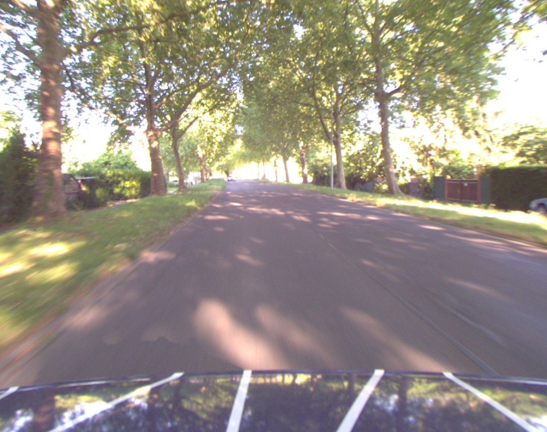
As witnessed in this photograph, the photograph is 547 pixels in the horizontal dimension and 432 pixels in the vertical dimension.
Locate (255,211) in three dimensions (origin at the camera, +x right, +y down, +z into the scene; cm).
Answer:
(-87, -23, 1680)

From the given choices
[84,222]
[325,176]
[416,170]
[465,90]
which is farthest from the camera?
[325,176]

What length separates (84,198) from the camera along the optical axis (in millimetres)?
25444

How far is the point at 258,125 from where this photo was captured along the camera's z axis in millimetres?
50989

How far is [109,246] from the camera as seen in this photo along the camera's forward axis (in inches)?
321

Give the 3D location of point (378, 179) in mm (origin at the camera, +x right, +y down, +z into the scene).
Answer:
(10783, -4023, 41310)

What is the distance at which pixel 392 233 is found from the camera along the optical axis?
35.2 ft

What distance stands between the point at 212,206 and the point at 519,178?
626 inches

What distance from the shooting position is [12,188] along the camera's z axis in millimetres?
15950

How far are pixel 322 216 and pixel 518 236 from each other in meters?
6.81

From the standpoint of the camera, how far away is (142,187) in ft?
123

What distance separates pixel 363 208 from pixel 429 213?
3696 mm

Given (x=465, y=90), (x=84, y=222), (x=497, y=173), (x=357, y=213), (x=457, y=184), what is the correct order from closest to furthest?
(x=84, y=222) < (x=357, y=213) < (x=465, y=90) < (x=497, y=173) < (x=457, y=184)

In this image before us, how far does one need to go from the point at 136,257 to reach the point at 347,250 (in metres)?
4.30

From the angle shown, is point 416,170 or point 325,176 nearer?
point 416,170

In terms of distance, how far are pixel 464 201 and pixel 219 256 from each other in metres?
23.2

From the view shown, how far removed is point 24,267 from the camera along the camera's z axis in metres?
6.34

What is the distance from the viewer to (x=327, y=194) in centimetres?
2678

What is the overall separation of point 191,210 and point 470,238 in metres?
10.2

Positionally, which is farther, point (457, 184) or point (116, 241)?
point (457, 184)

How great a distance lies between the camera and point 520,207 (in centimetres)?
2124

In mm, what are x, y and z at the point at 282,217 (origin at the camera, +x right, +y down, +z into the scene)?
(284, -18, 14836)

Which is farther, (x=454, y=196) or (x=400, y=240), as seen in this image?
(x=454, y=196)
